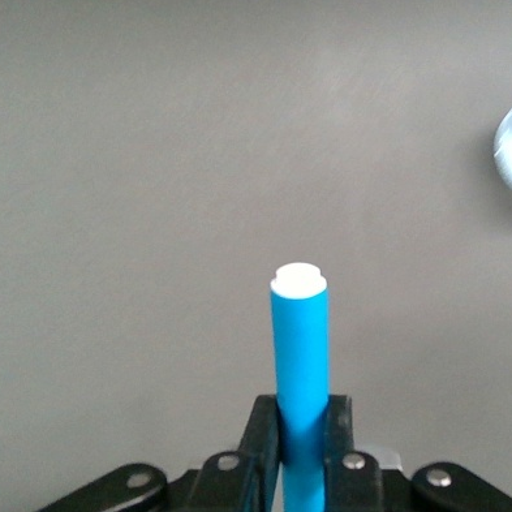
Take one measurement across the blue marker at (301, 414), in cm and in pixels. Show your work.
Actual span ≈ 1.4 cm
Edges: (280, 414), (327, 414)
Apparent span = 327 - 280 = 47 px
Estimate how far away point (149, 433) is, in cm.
33.5
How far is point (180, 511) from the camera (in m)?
0.095
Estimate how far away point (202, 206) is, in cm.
35.3
